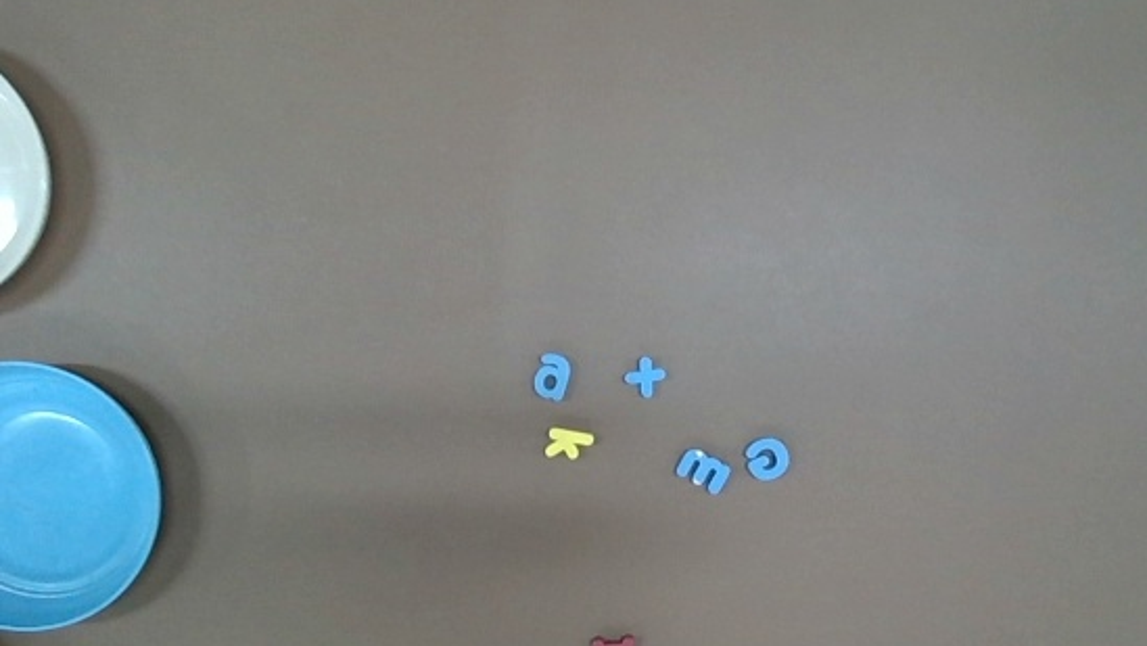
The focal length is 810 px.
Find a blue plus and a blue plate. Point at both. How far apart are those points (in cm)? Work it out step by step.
Blue plus: pixel (648, 377), depth ≈ 60.5 cm
Blue plate: pixel (80, 486), depth ≈ 59.8 cm
Difference in the image plane ≈ 43.2 cm
Depth difference = 60.5 − 59.8 = 0.7 cm
Total distance = √(difference in the image plane² + depth difference²) = √(43.2² + 0.7²) = 43.2 cm
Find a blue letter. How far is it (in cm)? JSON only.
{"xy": [554, 377], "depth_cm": 60.1}
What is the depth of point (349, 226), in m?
0.59
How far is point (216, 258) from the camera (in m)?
0.59
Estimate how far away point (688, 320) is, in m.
0.60
